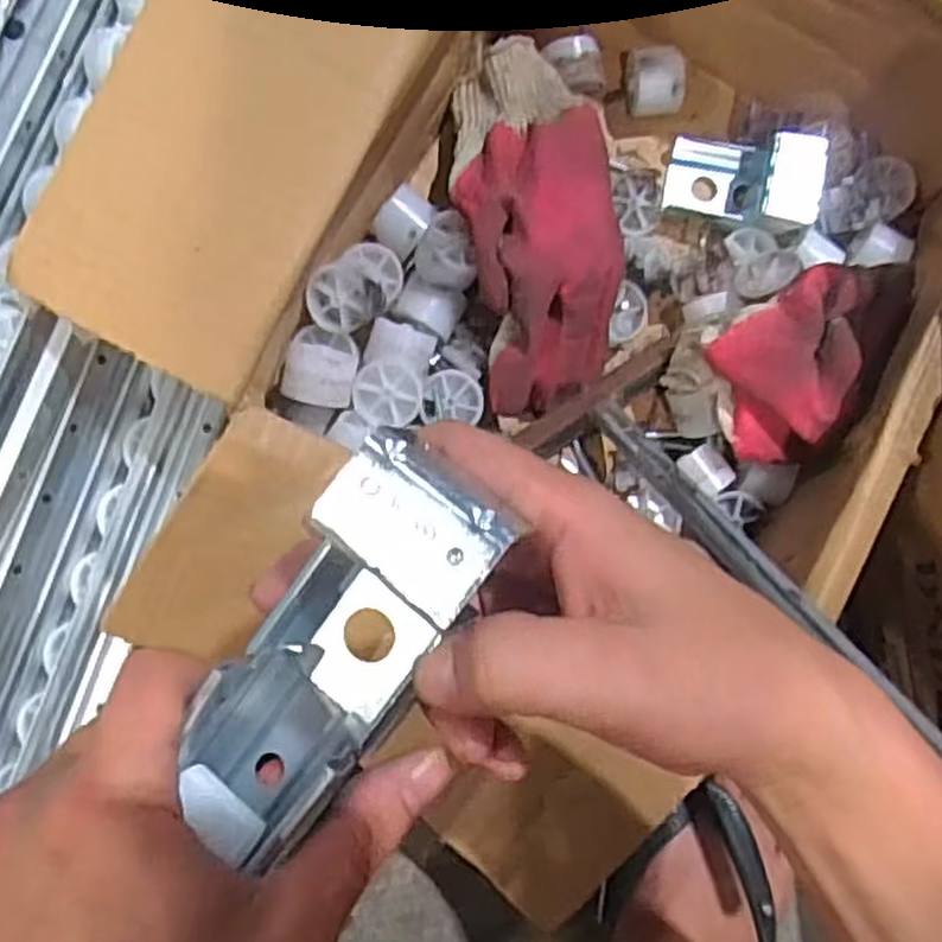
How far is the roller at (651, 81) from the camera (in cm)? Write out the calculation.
Opposite edges: (654, 46), (654, 117)
Real span ≈ 4.0 cm
Span in pixels = 117 - 46 = 71 px
Focal length ≈ 880 px
Distance = focal length × real span / span in pixels = 880 × 4.0 / 71 = 49.6 cm
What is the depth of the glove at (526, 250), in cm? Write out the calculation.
Opposite edges: (505, 38), (559, 402)
Real span ≈ 19.6 cm
Span in pixels = √((559 - 505)² + (402 - 38)²) = 368 px
Distance = focal length × real span / span in pixels = 880 × 19.6 / 368 = 46.9 cm
